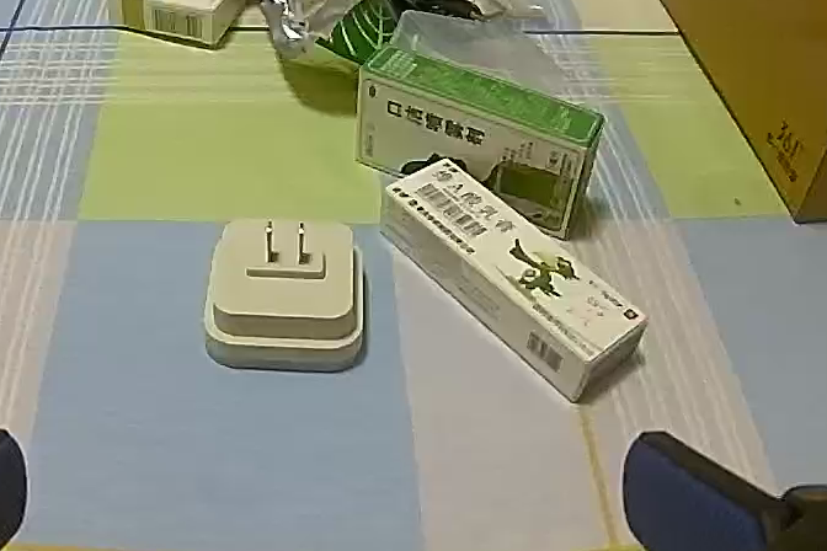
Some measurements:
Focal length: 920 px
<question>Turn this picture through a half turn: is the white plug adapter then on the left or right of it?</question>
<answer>Right.</answer>
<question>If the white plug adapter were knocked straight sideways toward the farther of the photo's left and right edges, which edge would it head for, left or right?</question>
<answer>Right.</answer>
